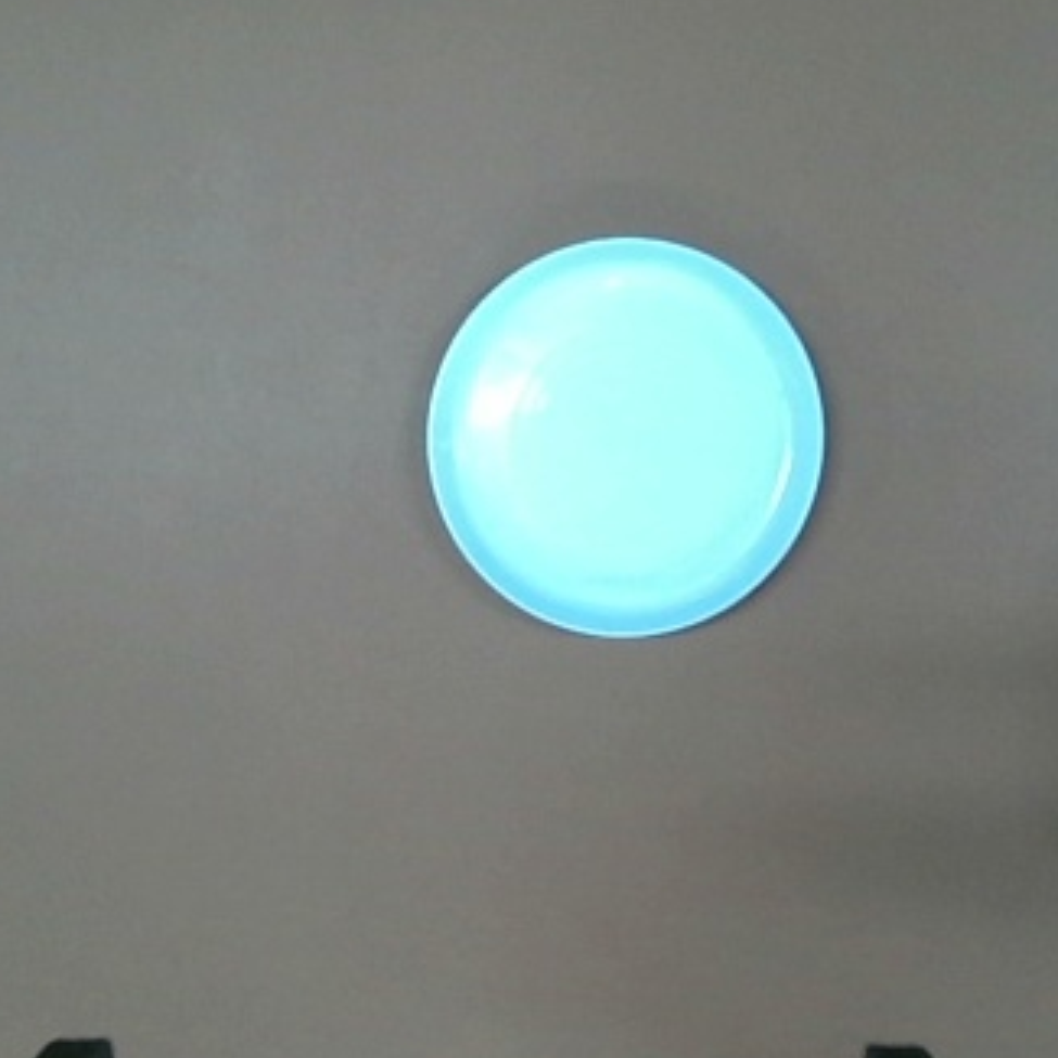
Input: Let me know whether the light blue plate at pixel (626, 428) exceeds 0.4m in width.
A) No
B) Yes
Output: A)
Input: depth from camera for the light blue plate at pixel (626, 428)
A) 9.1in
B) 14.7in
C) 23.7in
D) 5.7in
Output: C)
